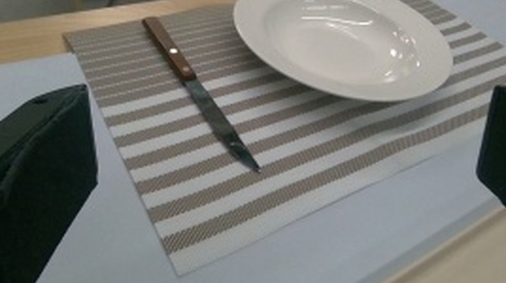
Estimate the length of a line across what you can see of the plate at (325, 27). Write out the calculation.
Physical size ≈ 20.9 cm
Opposite edges: (237, 3), (448, 73)
Size in the image = √((448 − 237)² + (73 − 3)²) = 222 px
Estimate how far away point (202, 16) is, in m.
0.45
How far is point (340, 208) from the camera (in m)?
0.28
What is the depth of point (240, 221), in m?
0.26
